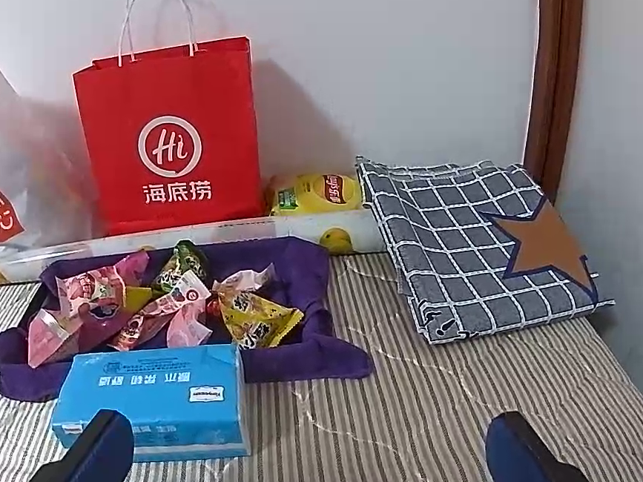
After a quarter turn clockwise of the image, which of the blue tissue pack or the yellow snack packet near (256,324) lies closer to the left edge?
Answer:
the blue tissue pack
To group a napkin with the blue tissue pack, which side of the photo, left or right, should it be placed on?
Answer:
left
Is the claim 'the blue tissue pack is not on the right side of the photo' correct?
Answer:
yes
Would rotating the camera to the left push the red paper bag near (166,116) further from the centre of view?
Answer:
no
